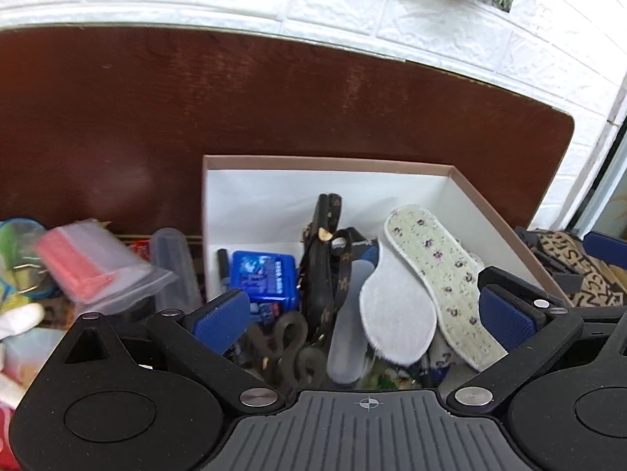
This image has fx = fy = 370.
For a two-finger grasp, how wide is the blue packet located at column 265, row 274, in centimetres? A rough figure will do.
5 cm
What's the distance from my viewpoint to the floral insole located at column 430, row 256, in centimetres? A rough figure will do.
37 cm
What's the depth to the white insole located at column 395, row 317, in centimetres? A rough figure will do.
30 cm
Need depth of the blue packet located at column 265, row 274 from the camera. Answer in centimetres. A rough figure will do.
29 cm
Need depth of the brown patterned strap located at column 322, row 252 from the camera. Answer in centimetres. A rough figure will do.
31 cm
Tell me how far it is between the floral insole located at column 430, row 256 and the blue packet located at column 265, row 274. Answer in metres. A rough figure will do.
0.17 m
